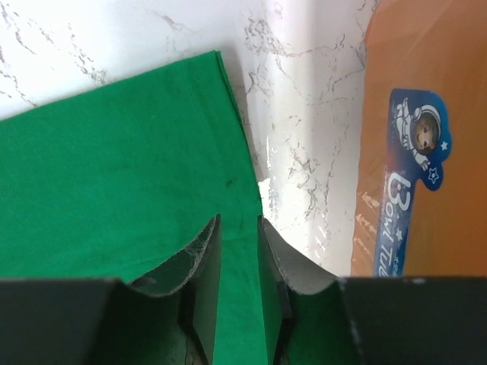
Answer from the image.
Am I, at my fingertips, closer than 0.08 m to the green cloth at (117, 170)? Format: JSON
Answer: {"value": false}
